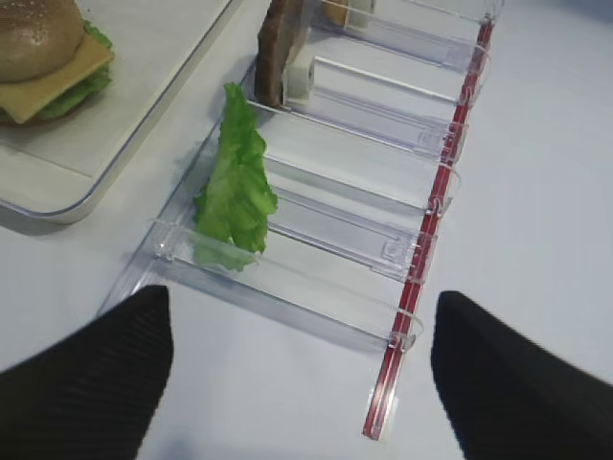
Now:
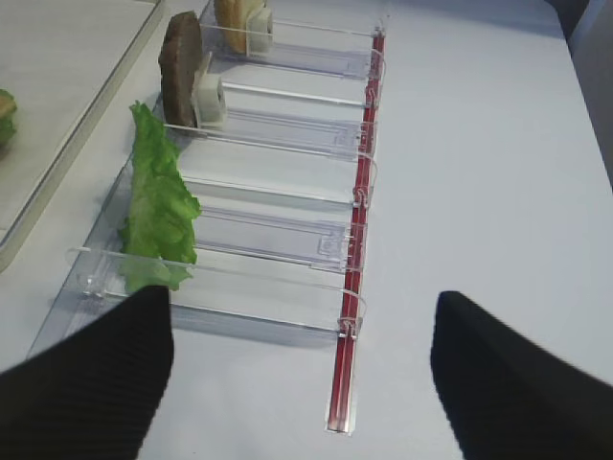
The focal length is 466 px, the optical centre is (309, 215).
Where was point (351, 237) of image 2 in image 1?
[417, 246]
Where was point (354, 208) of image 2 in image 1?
[426, 215]
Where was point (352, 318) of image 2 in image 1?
[404, 334]
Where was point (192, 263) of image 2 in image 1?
[260, 251]
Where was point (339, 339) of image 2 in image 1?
[388, 349]
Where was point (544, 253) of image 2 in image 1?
out of view
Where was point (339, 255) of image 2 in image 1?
[402, 262]
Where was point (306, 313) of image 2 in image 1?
[359, 316]
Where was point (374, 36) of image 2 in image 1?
[482, 24]
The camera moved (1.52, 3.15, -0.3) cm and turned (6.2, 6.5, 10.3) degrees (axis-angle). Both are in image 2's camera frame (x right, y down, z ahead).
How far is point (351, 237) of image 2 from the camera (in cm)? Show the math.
Match in image 1: (417, 246)
Lens distortion: small
With the camera's turn undone = (417, 246) rotated by (-6.2, -6.5, -10.3) degrees = (372, 281)
Disparity in y = 281 - 237 = 44 px
Pixels from centre = 281 - 215 = 66 px
Depth = (focal length * move down - pixels from centre * move ahead) / disparity = (466 * 3.15 - 66 * (-0.3)) / 44 = (1467.9 - (-19.8)) / 44 = 1487.7 / 44 = 33.8 cm
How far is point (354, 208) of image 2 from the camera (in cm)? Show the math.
Match in image 1: (426, 215)
Lens distortion: small
With the camera's turn undone = (426, 215) rotated by (-6.2, -6.5, -10.3) degrees = (374, 249)
Disparity in y = 249 - 208 = 41 px
Pixels from centre = 249 - 215 = 34 px
Depth = (focal length * move down - pixels from centre * move ahead) / disparity = (466 * 3.15 - 34 * (-0.3)) / 41 = (1467.9 - (-10.2)) / 41 = 1478.1 / 41 = 36.1 cm
